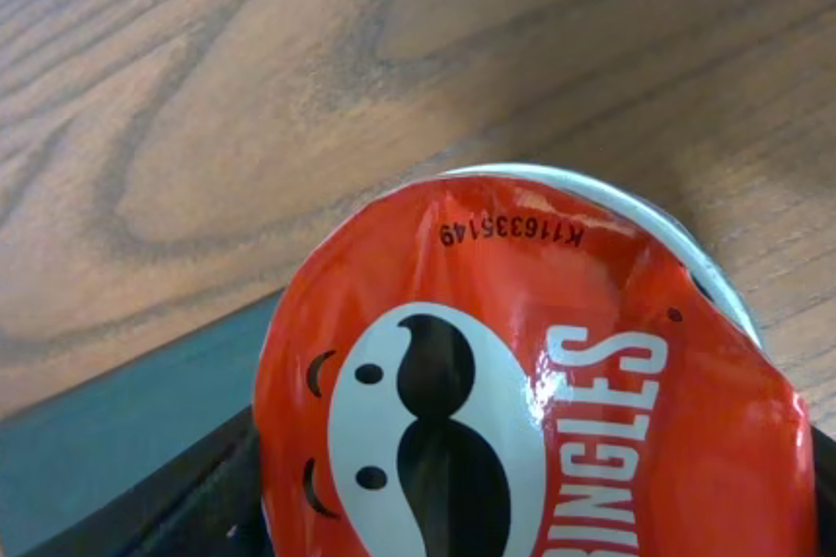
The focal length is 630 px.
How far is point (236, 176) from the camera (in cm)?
20.3
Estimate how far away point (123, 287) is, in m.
0.217
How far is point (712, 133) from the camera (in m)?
0.163
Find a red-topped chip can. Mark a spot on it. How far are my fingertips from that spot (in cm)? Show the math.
Where the fingertips would meet: at (501, 449), depth ≈ 9.5 cm
Red-topped chip can: at (529, 408), depth ≈ 7.5 cm
Ahead = object depth - fingertip depth = 7.5 - 9.5 = -2.0 cm
Right of the fingertips ≈ 0.3 cm
Down from the fingertips ≈ -1.2 cm
Straight-line distance = √(ahead² + right² + down²) = √((-2.0)² + 0.3² + (-1.2)²) = 2.4 cm
